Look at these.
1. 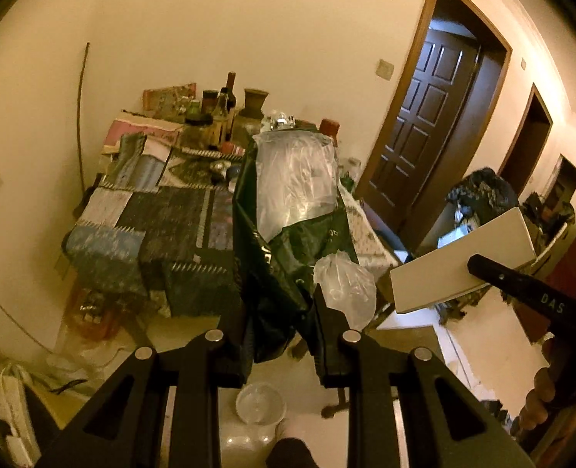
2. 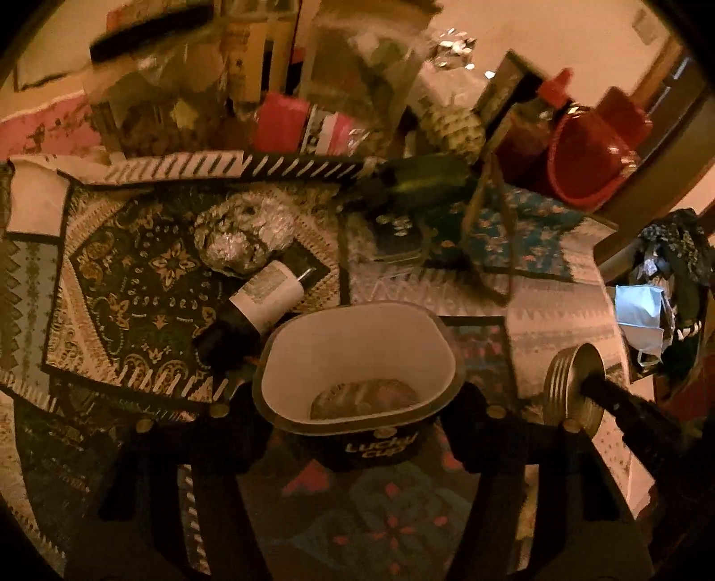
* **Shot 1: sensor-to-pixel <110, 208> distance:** 0.44 m
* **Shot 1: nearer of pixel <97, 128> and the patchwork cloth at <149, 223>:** The patchwork cloth at <149, 223>
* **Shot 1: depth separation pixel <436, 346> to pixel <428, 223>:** 1.02 m
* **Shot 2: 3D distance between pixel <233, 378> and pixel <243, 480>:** 0.06 m
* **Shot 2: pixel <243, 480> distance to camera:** 0.11 m
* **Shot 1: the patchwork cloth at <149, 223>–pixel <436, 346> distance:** 1.01 m
